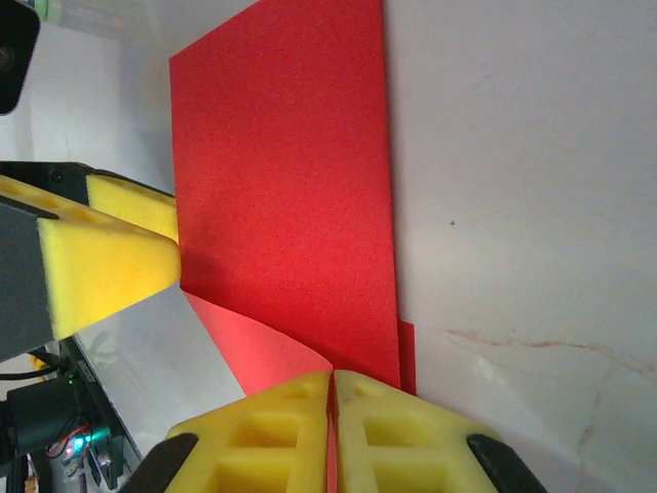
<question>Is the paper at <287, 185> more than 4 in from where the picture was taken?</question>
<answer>Yes</answer>
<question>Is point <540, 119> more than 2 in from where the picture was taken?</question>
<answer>Yes</answer>
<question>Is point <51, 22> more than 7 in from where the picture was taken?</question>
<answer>Yes</answer>
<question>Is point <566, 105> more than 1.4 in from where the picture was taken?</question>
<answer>Yes</answer>
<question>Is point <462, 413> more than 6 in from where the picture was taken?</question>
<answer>No</answer>
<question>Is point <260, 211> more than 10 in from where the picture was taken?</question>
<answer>No</answer>
